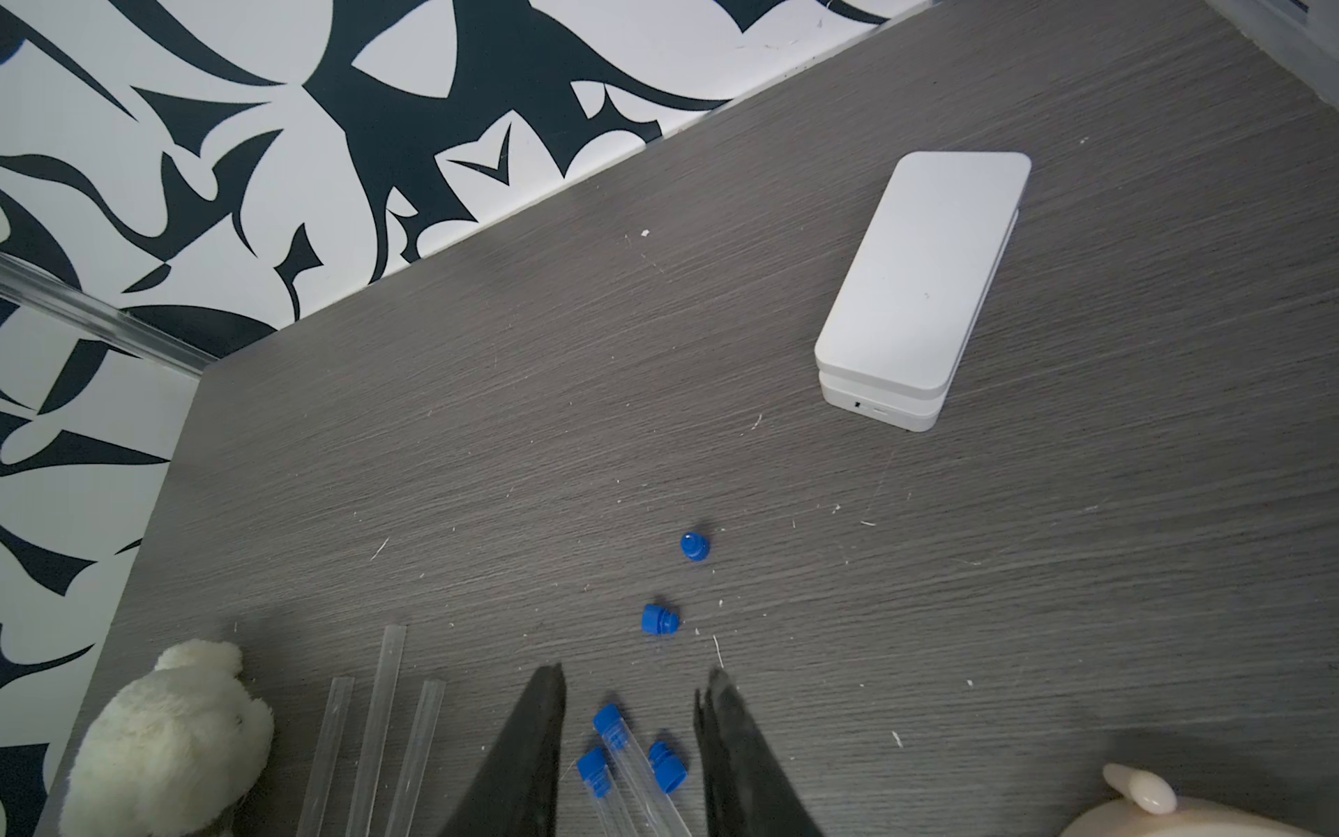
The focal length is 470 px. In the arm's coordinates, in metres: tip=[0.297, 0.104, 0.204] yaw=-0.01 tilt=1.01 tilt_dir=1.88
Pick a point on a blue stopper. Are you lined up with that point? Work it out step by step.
Blue stopper: pixel (667, 765)
Going straight down, the gripper lands at: (810, 685)
Gap right in the picture ≈ -0.080 m
Gap up in the picture ≈ -0.037 m
Picture right, in the arm's axes = (cos(yaw), sin(yaw)) = (cos(-0.01), sin(-0.01)) = (1.000, -0.010)
Picture up, in the arm's axes = (-sin(yaw), cos(yaw)) = (0.010, 1.000)
Move = gap right × picture right + gap up × picture up = -0.080 × (1.000, -0.010) + (-0.037) × (0.010, 1.000) = (-0.080, -0.036) m
Goal = tip + move = (0.297, 0.104) + (-0.080, -0.036) = (0.217, 0.068) m
Length of the move = √((-0.080)² + (-0.036)²) = 0.088 m
Lined up (within 0.02 m)? 0.088 ≥ 0.02, so no
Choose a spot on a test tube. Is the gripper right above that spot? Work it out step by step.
Test tube: pixel (657, 809)
Going straight down, the gripper lands at: (810, 685)
Gap right in the picture ≈ -0.090 m
Gap up in the picture ≈ -0.058 m
Picture right, in the arm's axes = (cos(yaw), sin(yaw)) = (cos(-0.01), sin(-0.01)) = (1.000, -0.010)
Picture up, in the arm's axes = (-sin(yaw), cos(yaw)) = (0.010, 1.000)
Move = gap right × picture right + gap up × picture up = -0.090 × (1.000, -0.010) + (-0.058) × (0.010, 1.000) = (-0.091, -0.057) m
Goal = tip + move = (0.297, 0.104) + (-0.091, -0.057) = (0.206, 0.047) m
Length of the move = √((-0.091)² + (-0.057)²) = 0.107 m
Lined up (within 0.02 m)? 0.107 ≥ 0.02, so no
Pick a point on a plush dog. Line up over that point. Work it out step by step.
Plush dog: pixel (174, 751)
Going straight down, the gripper lands at: (810, 685)
Gap right in the picture ≈ -0.395 m
Gap up in the picture ≈ -0.040 m
Picture right, in the arm's axes = (cos(yaw), sin(yaw)) = (cos(-0.01), sin(-0.01)) = (1.000, -0.010)
Picture up, in the arm's axes = (-sin(yaw), cos(yaw)) = (0.010, 1.000)
Move = gap right × picture right + gap up × picture up = -0.395 × (1.000, -0.010) + (-0.040) × (0.010, 1.000) = (-0.395, -0.036) m
Goal = tip + move = (0.297, 0.104) + (-0.395, -0.036) = (-0.098, 0.068) m
Length of the move = √((-0.395)² + (-0.036)²) = 0.397 m
Lined up already (within 0.02 m)? 0.397 ≥ 0.02, so no
